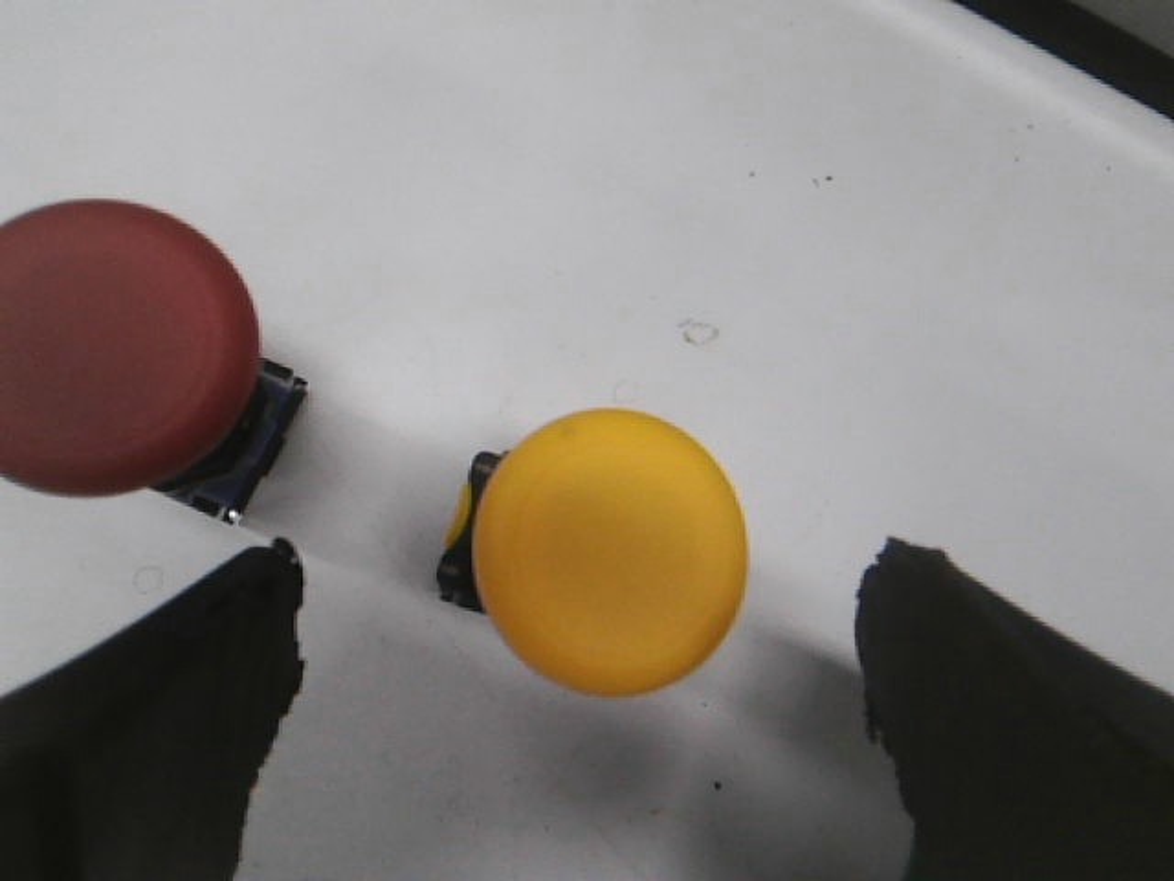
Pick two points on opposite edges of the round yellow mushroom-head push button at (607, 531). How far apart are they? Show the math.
True size: about 3.9 cm
Edges: (552, 680), (651, 415)
Size in pixels = sqrt((651 - 552)^2 + (680 - 415)^2) = 283 px
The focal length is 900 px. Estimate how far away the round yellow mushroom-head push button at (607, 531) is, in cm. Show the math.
Distance from the camera = focal length * true size / size in pixels = 900 * 3.9 / 283 = 12.4 cm
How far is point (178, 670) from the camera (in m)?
0.082
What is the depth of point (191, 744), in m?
0.085
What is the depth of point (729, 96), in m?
0.228
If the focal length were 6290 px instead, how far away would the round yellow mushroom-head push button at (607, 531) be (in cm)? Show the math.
Distance from the camera = focal length * true size / size in pixels = 6290 * 3.9 / 283 = 86.7 cm
